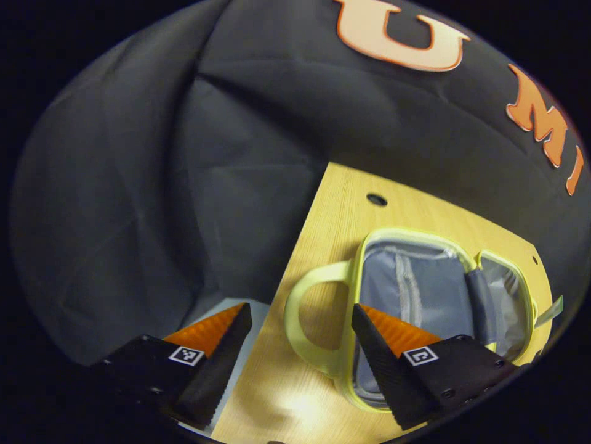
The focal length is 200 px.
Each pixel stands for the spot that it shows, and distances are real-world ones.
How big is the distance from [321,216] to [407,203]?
0.892 ft

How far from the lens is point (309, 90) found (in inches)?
15.01

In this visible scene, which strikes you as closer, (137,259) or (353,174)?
(137,259)

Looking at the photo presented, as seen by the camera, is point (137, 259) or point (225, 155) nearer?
point (137, 259)

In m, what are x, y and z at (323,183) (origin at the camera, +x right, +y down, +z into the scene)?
(0.068, -0.107, 0.470)

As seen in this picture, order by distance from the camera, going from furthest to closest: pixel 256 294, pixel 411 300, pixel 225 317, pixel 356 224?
pixel 256 294, pixel 356 224, pixel 411 300, pixel 225 317

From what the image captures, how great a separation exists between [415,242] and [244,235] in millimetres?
525

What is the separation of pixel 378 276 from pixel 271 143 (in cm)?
47.1

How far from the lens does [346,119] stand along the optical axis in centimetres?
42.9

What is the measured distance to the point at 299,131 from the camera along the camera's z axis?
49.6 cm

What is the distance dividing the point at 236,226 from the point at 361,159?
45.0 cm

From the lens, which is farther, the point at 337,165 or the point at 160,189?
the point at 337,165

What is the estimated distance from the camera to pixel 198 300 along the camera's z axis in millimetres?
703

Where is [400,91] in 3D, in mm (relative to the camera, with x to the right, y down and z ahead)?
(237, -343, 309)

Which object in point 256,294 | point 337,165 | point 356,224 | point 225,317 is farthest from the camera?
point 256,294

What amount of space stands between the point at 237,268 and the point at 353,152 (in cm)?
61.9

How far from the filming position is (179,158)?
1.358 ft

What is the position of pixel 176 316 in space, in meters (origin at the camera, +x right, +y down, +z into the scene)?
(-0.478, 0.421, 0.593)

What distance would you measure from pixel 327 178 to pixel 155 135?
437 millimetres

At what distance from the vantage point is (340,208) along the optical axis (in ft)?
1.30

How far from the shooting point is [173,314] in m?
0.57

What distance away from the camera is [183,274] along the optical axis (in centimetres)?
57.9

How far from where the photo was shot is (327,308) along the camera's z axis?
220 millimetres
